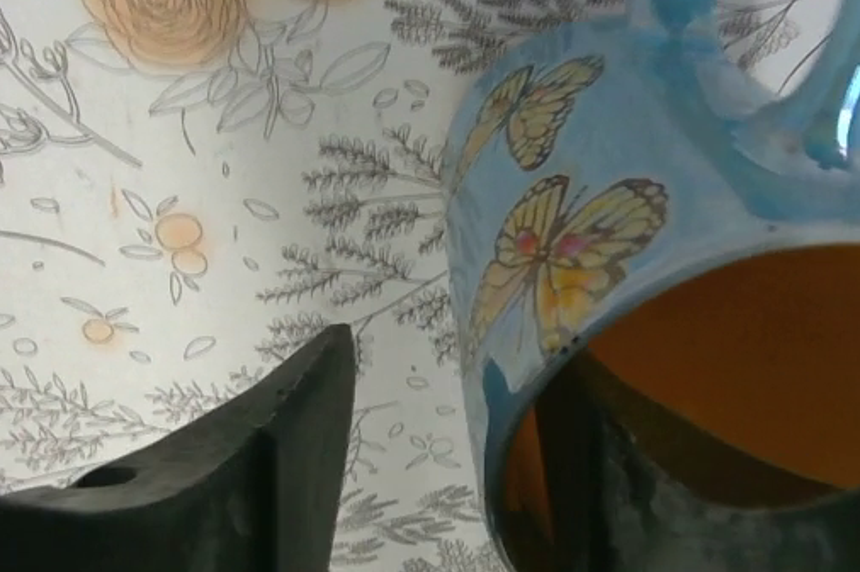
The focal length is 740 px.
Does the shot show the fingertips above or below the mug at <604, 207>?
below

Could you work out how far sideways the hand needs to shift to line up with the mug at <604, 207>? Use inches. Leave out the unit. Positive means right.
+1.0

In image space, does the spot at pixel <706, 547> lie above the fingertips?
no

